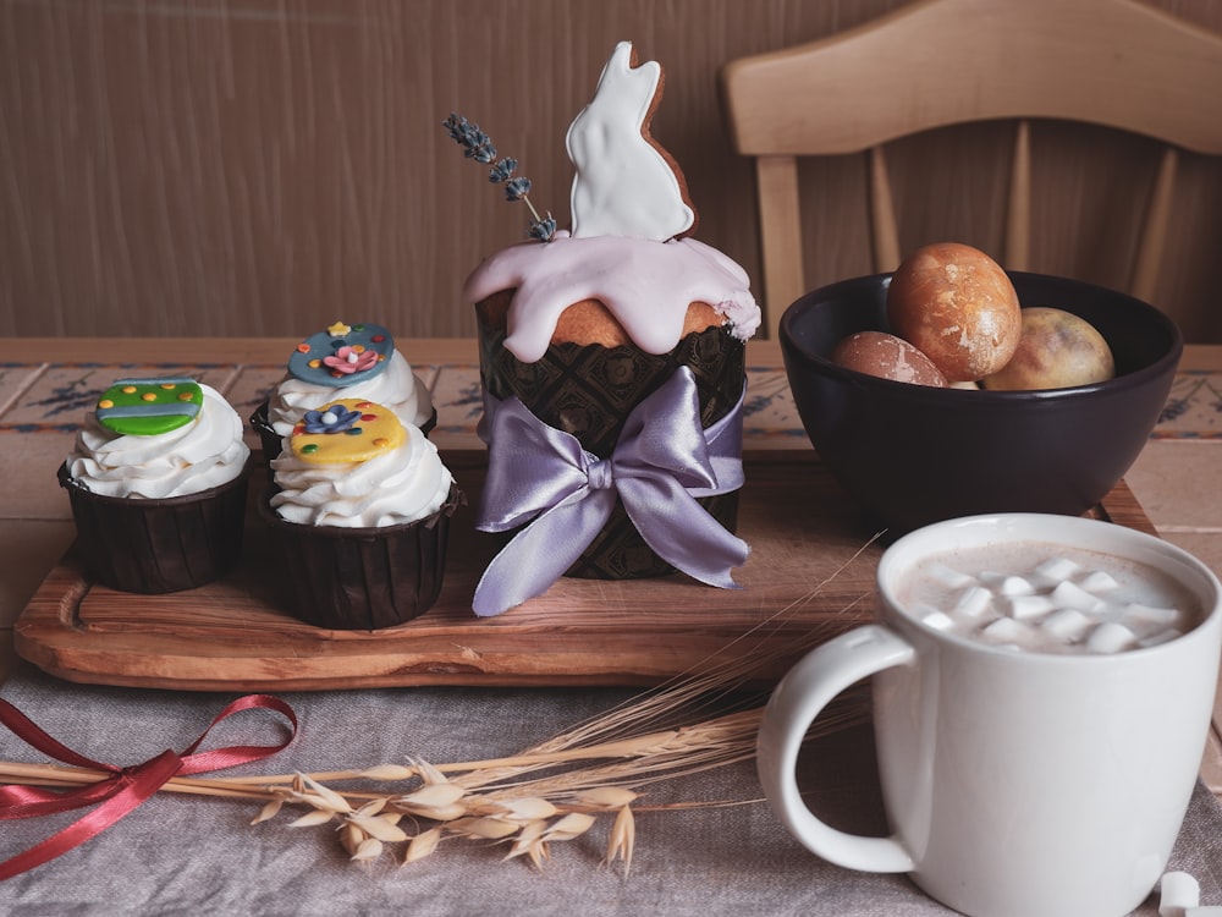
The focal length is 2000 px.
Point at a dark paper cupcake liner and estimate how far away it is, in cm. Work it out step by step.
Pixel: (604, 415)
Edges: (477, 309), (728, 530)
Size in the image = sqrt((728 - 477)**2 + (530 - 309)**2) = 334 px
True size ~ 12.1 cm
Depth = focal length * true size / size in the image = 2000 * 12.1 / 334 = 72.5 cm
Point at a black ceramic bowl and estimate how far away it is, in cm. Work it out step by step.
Pixel: (978, 427)
Edges: (798, 412), (1161, 408)
Size in the image = sqrt((1161 - 798)**2 + (412 - 408)**2) = 363 px
True size ~ 13.1 cm
Depth = focal length * true size / size in the image = 2000 * 13.1 / 363 = 72.2 cm
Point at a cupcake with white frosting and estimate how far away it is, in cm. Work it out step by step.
Pixel: (358, 516)
Edges: (356, 399), (363, 629)
Size in the image = sqrt((363 - 356)**2 + (629 - 399)**2) = 230 px
True size ~ 8.0 cm
Depth = focal length * true size / size in the image = 2000 * 8.0 / 230 = 69.6 cm
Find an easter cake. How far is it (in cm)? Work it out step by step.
Pixel: (611, 360)
Edges: (611, 575), (616, 47)
Size in the image = sqrt((616 - 611)**2 + (575 - 47)**2) = 528 px
True size ~ 19.2 cm
Depth = focal length * true size / size in the image = 2000 * 19.2 / 528 = 72.7 cm
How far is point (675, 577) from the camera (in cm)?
74.7
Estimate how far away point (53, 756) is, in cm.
66.8
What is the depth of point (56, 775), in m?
0.66
